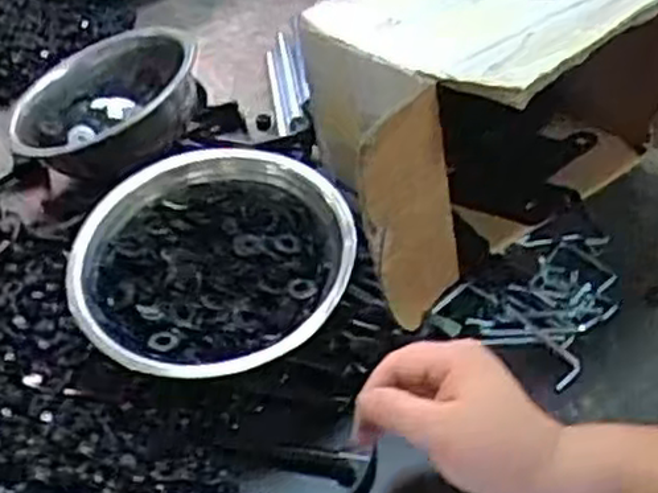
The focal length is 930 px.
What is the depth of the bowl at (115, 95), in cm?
86.3
